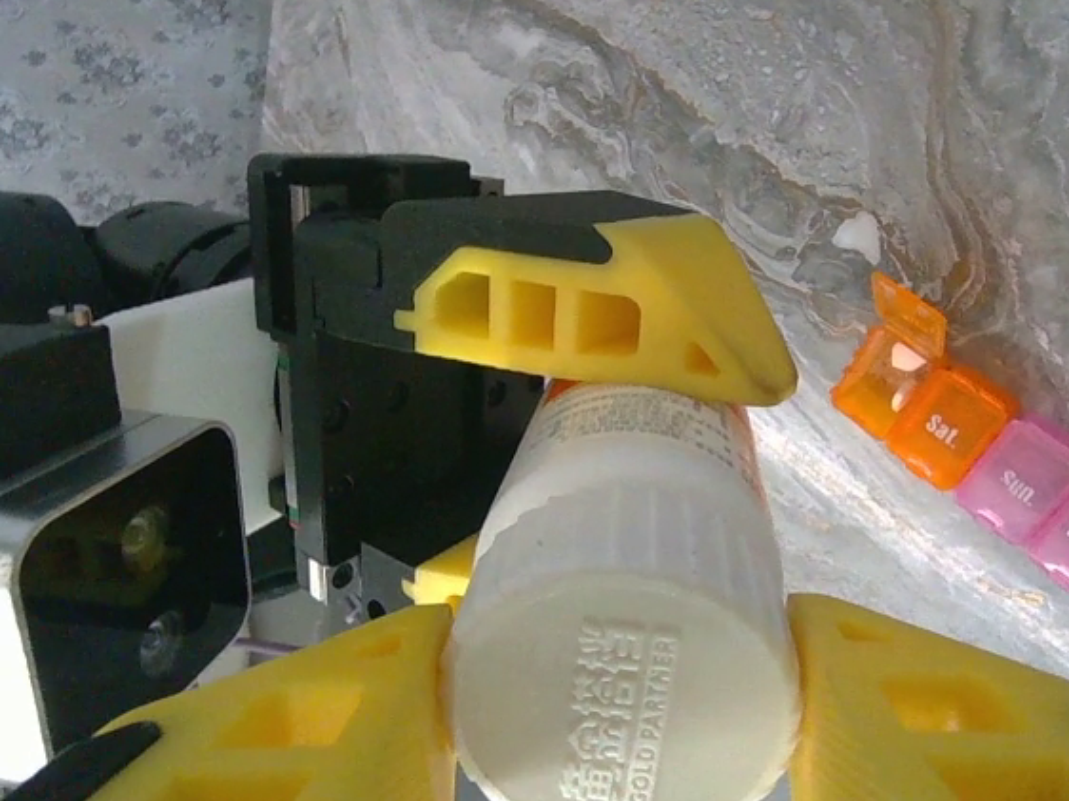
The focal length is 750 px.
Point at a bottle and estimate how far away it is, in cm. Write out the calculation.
Pixel: (622, 670)
Edges: (466, 596), (782, 596)
Size in the image = 782 − 466 = 316 px
Actual size ≈ 3.5 cm
Distance = focal length × actual size ÷ size in the image = 750 × 3.5 ÷ 316 = 8.3 cm
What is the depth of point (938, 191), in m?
0.277
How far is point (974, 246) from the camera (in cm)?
27.2
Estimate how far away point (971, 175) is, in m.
0.269
